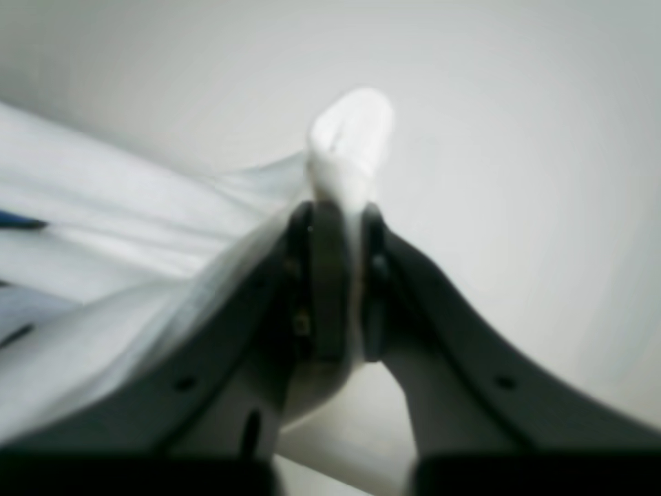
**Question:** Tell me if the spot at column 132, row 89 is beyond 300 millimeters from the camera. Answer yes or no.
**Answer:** yes

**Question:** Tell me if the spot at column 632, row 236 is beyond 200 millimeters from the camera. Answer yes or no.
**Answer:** yes

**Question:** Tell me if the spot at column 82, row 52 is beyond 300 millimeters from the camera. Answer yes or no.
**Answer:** yes

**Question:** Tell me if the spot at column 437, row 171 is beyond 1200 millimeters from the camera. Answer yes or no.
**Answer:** no

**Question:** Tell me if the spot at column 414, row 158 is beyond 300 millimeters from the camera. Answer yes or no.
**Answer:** yes

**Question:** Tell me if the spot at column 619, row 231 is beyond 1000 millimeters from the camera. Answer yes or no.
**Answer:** no

